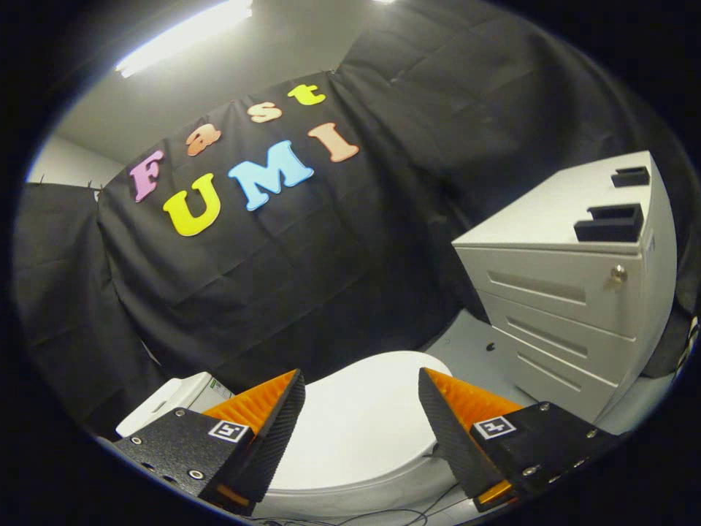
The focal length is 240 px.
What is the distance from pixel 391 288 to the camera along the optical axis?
1123 millimetres

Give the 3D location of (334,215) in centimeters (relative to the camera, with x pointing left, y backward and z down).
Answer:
(7.8, -109.5, -25.6)

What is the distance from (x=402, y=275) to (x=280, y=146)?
98.5 centimetres

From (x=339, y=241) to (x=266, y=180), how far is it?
1.641ft

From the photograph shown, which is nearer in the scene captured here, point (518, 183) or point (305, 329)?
point (518, 183)

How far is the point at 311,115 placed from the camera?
1121mm

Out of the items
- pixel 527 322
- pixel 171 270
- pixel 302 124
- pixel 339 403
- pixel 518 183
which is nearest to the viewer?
pixel 527 322

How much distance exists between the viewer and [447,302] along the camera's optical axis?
120.5cm

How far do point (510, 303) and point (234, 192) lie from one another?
1187mm

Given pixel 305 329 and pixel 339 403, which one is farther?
pixel 305 329

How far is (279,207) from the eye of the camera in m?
1.047

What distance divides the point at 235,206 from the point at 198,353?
2.694 ft

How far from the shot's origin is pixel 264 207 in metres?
1.038

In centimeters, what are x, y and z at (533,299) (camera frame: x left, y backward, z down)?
(-28.4, -29.0, 6.3)

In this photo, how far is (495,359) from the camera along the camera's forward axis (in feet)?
2.434

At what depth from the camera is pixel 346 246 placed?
42.95 inches

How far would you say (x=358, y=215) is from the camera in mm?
1113

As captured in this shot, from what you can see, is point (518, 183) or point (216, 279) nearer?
point (518, 183)

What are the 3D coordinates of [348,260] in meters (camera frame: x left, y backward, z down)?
(0.009, -1.087, -0.014)

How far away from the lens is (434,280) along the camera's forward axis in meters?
1.187

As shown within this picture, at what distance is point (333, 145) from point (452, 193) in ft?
2.179

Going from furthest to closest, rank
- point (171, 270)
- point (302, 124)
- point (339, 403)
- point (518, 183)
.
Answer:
point (302, 124) → point (171, 270) → point (518, 183) → point (339, 403)

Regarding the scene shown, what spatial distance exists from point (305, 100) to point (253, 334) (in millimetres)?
1509
